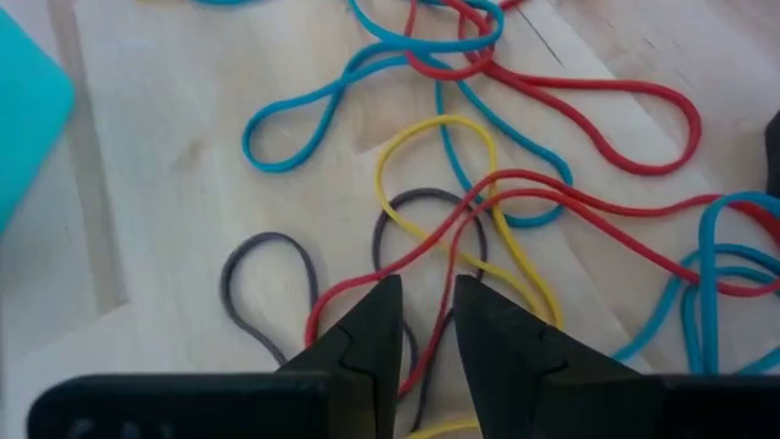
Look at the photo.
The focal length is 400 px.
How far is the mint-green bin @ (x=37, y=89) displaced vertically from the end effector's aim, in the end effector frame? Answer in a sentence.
Relative to where the jaws point in the wrist view, the mint-green bin is 53 millimetres up.

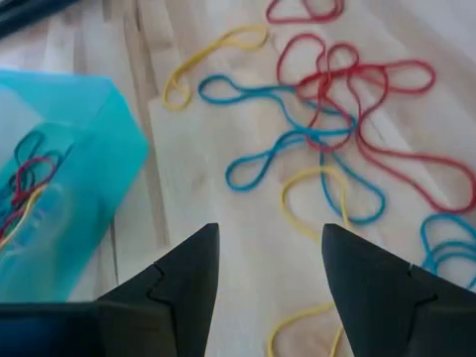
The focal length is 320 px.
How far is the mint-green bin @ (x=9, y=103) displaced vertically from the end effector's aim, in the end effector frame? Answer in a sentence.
Relative to where the jaws point in the wrist view, the mint-green bin is 20 millimetres up.

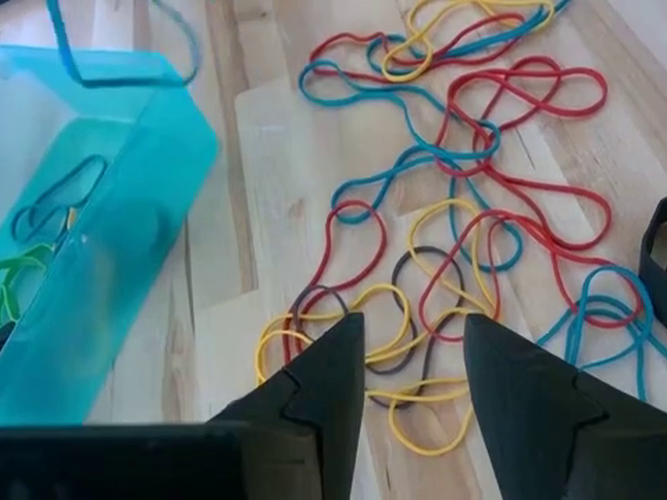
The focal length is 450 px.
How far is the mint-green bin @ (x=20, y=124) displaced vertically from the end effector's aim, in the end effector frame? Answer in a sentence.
Relative to where the jaws point in the wrist view, the mint-green bin is 32 millimetres up.

